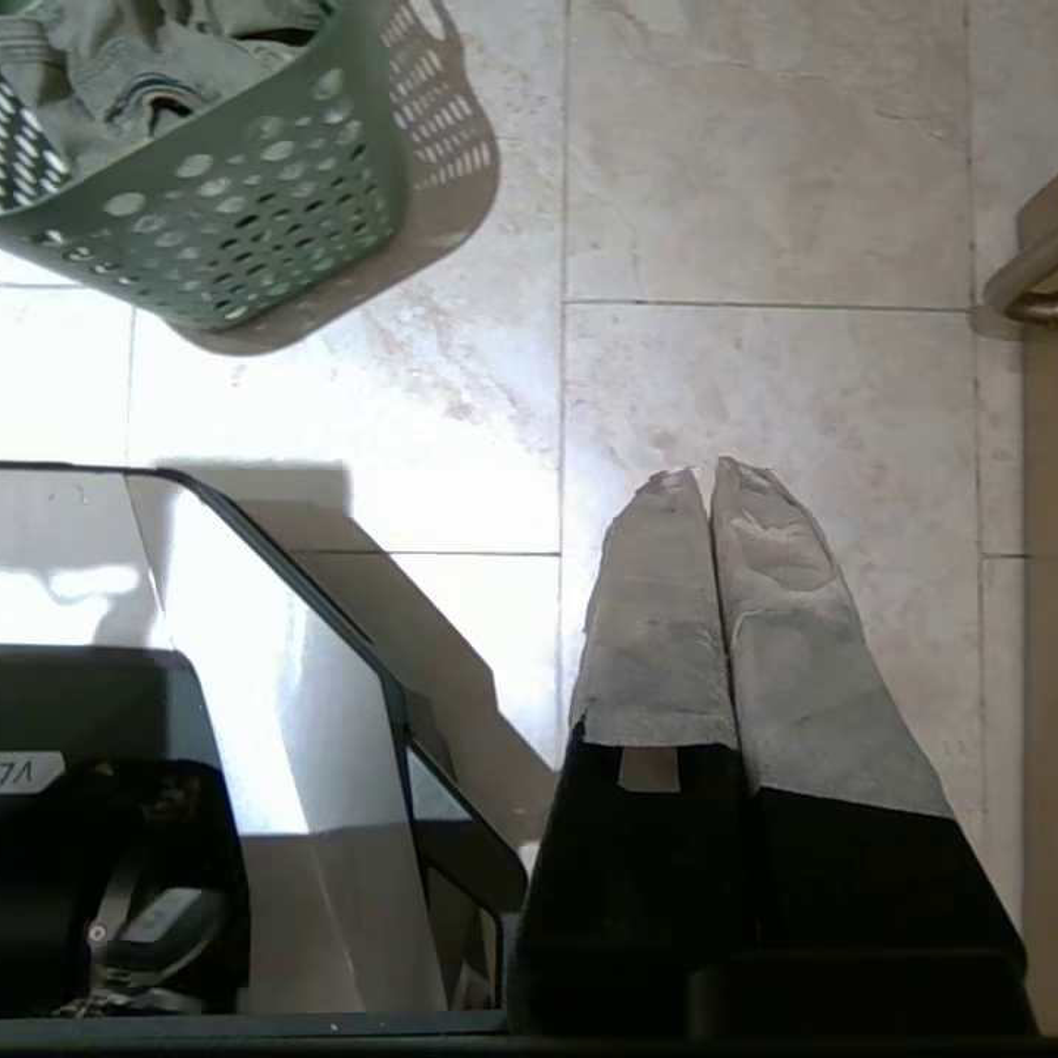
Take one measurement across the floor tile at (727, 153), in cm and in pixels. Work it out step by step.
Physical size ≈ 32.0 cm
Opposite edges: (570, 153), (966, 153)
Size in the image = 966 − 570 = 396 px
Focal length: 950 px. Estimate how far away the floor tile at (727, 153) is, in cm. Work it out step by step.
Depth = focal length × physical size / size in the image = 950 × 32.0 / 396 = 76.8 cm
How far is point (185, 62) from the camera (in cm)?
67.2
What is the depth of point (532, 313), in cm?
73.9
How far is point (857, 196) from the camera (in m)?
0.75
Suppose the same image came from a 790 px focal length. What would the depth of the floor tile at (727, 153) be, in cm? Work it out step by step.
Depth = focal length × physical size / size in the image = 790 × 32.0 / 396 = 63.8 cm
